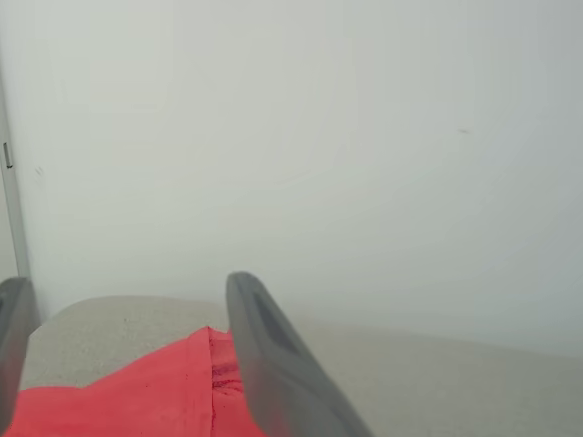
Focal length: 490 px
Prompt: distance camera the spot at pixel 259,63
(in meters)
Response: 0.582m.

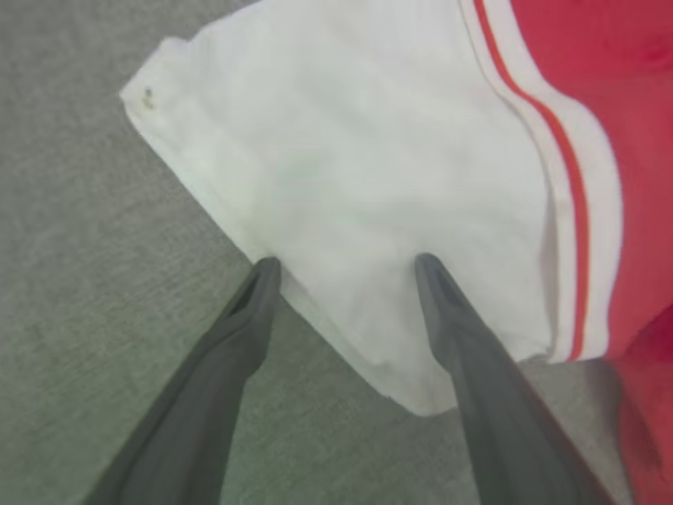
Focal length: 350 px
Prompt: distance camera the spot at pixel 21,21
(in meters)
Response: 0.117m.

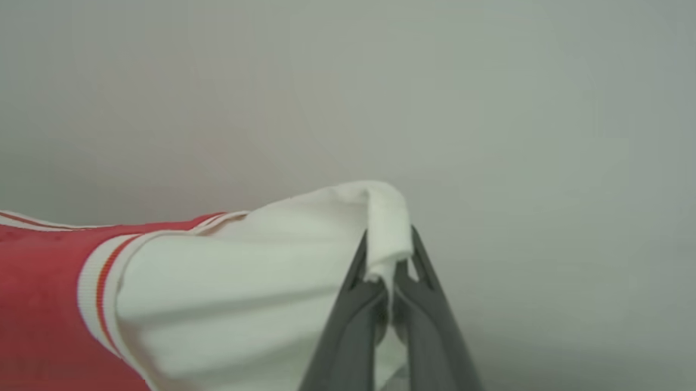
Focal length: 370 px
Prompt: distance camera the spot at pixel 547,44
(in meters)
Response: 0.228m.

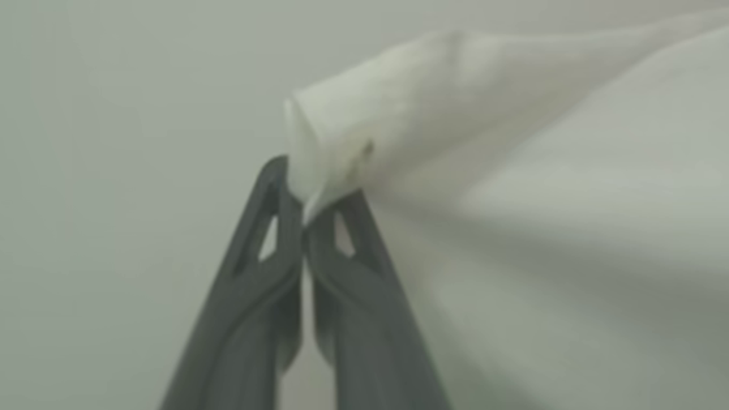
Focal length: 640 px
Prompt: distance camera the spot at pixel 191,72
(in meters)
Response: 0.363m.

